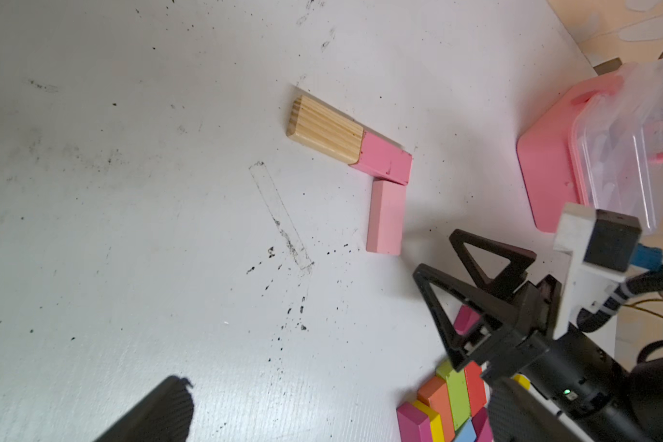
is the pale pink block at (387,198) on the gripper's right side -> Yes.
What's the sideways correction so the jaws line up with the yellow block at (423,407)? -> Right 0.08 meters.
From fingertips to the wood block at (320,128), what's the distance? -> 0.19 meters.
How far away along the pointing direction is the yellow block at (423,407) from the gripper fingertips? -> 0.13 meters.
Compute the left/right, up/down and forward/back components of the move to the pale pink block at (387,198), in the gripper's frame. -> Right 0.04 meters, down 0.03 meters and forward 0.19 meters.
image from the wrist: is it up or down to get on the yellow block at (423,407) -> Down.
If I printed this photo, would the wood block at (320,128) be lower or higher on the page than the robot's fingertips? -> Higher.
